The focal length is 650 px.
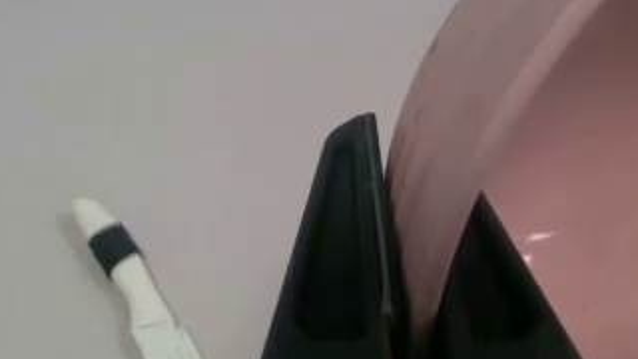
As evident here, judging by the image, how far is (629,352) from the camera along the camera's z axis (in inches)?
5.78

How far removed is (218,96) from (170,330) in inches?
6.84

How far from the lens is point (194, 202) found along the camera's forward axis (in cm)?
38.2

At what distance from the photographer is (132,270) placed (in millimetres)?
334

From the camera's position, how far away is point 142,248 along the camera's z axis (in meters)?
0.36

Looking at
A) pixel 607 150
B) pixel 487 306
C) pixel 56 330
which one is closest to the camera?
pixel 487 306

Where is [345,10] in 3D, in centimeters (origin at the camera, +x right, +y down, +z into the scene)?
(2.2, -13.8, 52.8)

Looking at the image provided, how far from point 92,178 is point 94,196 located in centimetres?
1.3

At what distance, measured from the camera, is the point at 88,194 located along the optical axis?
36.9 cm

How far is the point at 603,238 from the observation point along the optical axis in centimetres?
14.7

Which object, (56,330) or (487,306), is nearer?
(487,306)

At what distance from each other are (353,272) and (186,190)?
316 millimetres

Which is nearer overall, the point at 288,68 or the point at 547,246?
the point at 547,246

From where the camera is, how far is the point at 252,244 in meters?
0.37

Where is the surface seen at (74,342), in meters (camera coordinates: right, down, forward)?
(-0.118, 0.079, 0.318)

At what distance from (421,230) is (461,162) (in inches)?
0.42

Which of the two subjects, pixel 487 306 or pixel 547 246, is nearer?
pixel 487 306

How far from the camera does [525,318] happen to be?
0.08 m

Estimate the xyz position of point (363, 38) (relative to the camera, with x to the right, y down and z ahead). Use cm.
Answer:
(3.6, -11.1, 51.1)

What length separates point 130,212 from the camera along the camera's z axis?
0.37 m

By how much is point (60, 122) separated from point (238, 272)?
14.4cm

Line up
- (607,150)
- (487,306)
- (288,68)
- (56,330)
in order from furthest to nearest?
(288,68)
(56,330)
(607,150)
(487,306)
